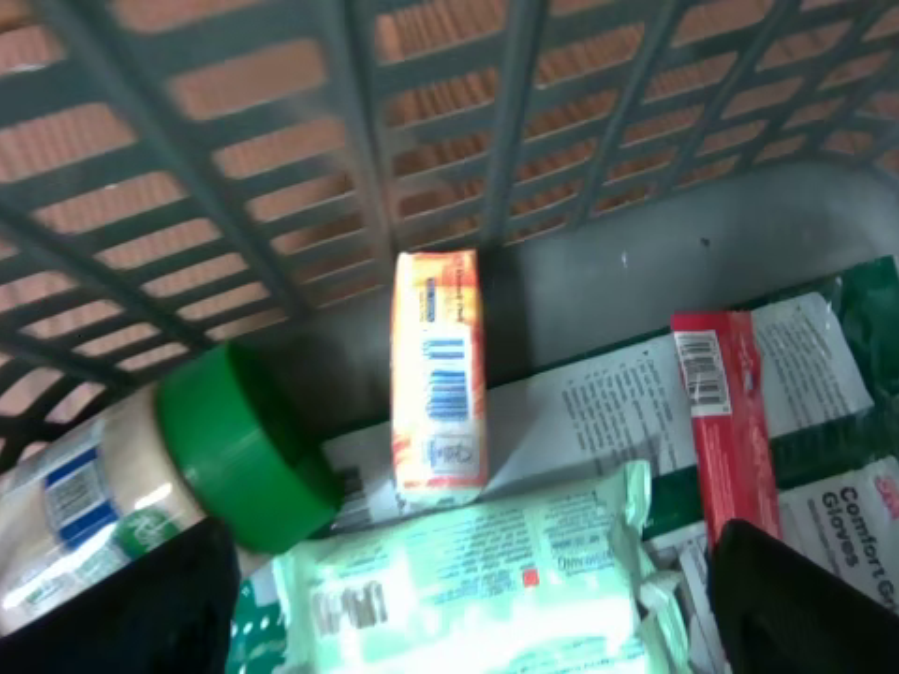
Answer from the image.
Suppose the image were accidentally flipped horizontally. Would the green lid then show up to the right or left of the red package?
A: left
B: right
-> B: right
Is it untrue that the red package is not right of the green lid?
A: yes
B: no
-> A: yes
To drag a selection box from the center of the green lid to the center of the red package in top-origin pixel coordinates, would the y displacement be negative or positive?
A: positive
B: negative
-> B: negative
